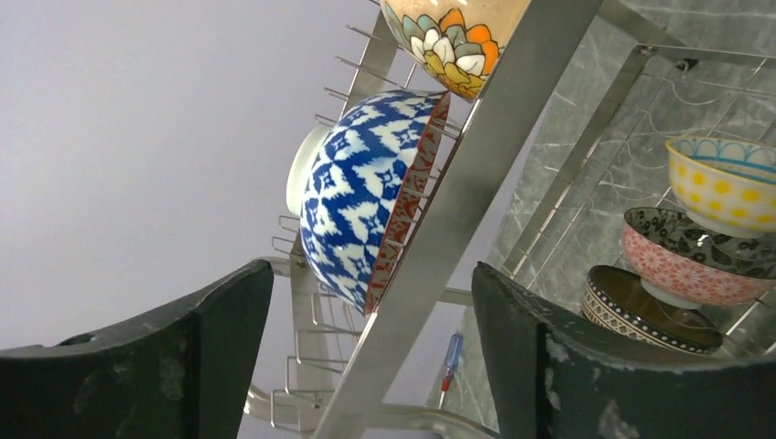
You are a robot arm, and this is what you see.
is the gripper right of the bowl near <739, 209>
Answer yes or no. no
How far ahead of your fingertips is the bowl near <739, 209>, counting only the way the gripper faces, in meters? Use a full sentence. Moving straight along its axis, the tool tip reaches the level of the bowl near <739, 209> after 0.105 m.
